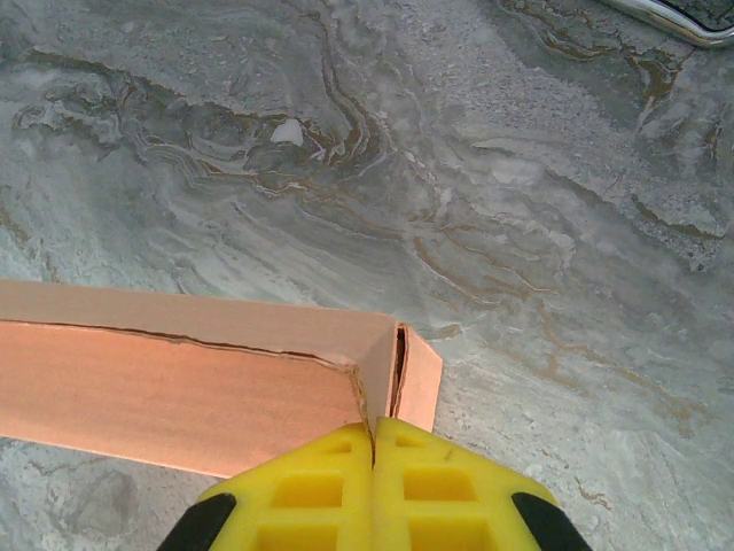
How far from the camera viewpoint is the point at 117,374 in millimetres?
109

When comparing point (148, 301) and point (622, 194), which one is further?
point (622, 194)

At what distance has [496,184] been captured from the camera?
228mm

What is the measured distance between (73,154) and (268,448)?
29.3 cm

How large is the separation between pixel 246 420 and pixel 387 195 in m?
0.160

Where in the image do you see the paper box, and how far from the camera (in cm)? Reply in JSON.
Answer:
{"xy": [172, 396], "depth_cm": 10.8}

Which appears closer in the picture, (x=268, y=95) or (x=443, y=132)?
(x=443, y=132)

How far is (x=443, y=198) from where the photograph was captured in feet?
0.760

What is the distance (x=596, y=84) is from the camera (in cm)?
23.2

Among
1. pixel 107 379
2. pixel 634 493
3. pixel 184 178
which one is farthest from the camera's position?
pixel 184 178

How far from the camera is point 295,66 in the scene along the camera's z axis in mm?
284

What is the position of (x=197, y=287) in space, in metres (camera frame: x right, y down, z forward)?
(-0.095, 0.006, 0.248)

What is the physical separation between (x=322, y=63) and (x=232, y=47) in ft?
0.235

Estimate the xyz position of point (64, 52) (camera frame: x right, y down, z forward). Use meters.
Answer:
(-0.234, -0.172, 0.342)

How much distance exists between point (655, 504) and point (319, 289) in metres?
0.169

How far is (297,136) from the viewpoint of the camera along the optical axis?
265 millimetres

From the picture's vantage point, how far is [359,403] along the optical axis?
0.093m

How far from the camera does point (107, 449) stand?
4.66 inches
